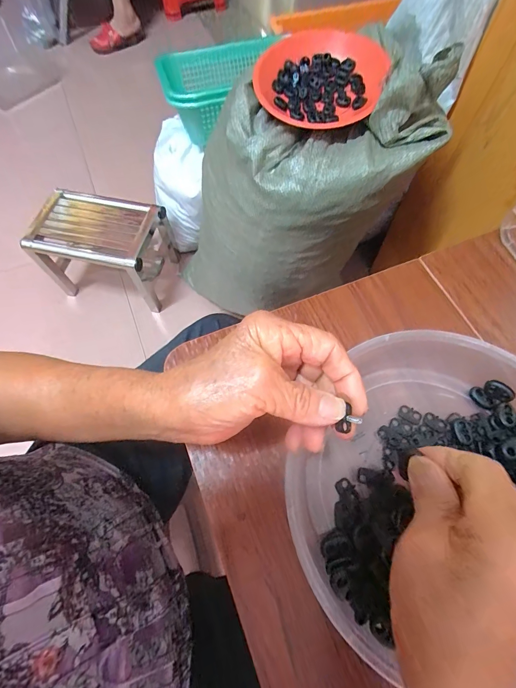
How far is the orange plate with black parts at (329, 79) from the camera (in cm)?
48.6
